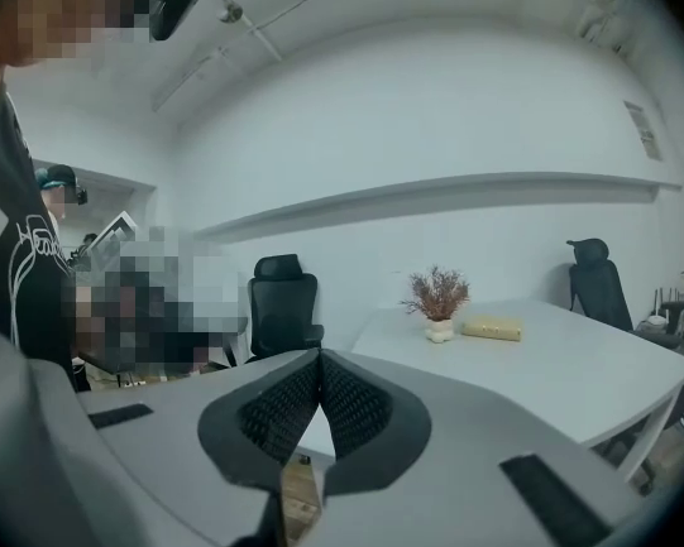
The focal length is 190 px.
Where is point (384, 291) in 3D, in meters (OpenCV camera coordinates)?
(0.268, 0.111, 1.188)

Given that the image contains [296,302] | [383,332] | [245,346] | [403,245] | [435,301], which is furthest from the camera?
[245,346]

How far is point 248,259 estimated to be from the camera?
1481mm

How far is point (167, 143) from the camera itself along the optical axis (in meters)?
1.543

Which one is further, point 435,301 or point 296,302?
point 296,302

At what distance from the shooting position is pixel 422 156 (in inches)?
36.37

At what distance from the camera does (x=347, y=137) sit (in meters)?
1.036

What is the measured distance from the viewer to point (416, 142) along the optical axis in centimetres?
92.5

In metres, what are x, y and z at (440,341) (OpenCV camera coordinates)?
(0.351, 0.243, 0.635)

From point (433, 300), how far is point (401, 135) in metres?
0.942

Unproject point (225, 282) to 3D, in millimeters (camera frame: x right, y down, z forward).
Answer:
(-1079, 95, 1591)

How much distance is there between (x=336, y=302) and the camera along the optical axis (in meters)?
1.288

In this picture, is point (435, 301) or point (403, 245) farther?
point (403, 245)

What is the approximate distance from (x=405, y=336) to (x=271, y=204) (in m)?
1.151

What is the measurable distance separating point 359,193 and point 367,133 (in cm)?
39.0

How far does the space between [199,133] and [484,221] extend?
2.794 m

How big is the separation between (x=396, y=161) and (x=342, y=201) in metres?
0.421

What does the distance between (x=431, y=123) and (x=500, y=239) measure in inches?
30.94

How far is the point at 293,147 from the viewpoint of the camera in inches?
45.04

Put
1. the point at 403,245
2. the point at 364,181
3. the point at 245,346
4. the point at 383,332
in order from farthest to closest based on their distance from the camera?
the point at 245,346 → the point at 403,245 → the point at 364,181 → the point at 383,332

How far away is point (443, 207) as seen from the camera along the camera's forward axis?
3.442ft

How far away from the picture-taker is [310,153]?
1.113m

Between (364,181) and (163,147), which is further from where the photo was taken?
(163,147)
